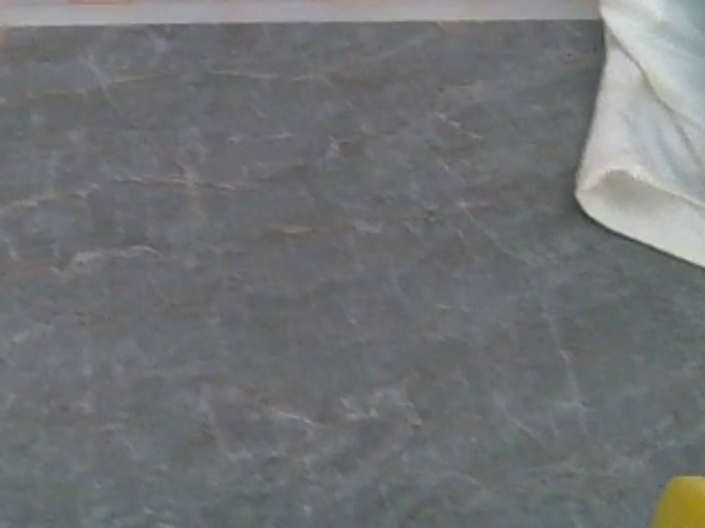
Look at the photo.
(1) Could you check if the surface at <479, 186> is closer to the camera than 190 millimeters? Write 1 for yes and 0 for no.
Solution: 0
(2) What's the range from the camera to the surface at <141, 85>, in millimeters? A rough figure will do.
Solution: 412
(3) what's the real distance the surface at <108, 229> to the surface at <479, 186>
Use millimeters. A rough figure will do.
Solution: 165
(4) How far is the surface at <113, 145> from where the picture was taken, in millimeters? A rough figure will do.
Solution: 390
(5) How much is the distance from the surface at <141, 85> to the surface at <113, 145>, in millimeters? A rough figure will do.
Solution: 41
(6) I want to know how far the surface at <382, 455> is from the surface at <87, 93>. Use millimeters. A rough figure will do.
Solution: 231
